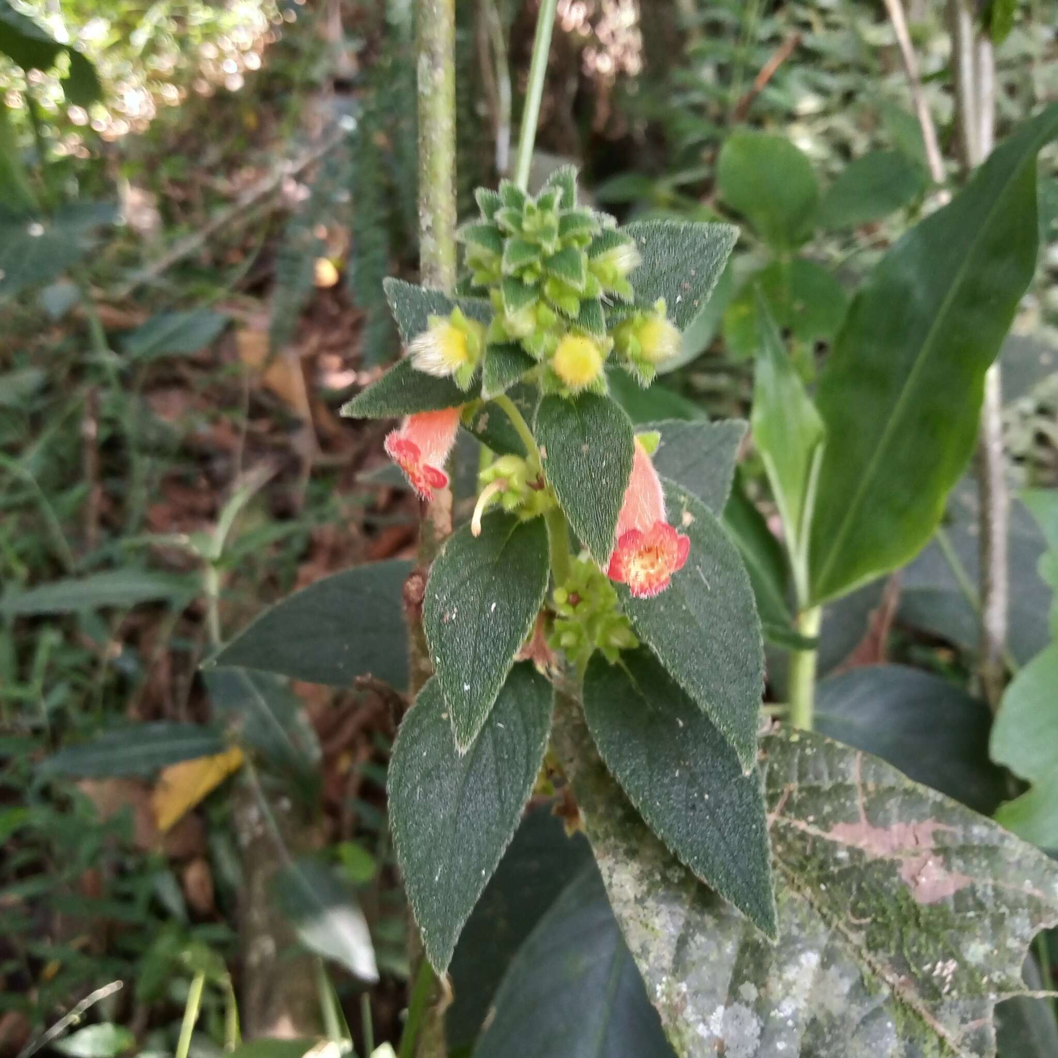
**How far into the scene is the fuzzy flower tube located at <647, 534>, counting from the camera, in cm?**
19.2 centimeters

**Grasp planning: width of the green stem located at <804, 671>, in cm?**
0.7 centimeters

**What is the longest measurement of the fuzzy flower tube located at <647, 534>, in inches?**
1.1 inches

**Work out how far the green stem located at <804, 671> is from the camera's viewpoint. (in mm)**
284 millimeters

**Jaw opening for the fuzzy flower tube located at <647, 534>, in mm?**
12 millimeters

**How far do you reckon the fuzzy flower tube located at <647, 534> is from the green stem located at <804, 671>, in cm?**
11.1 centimeters

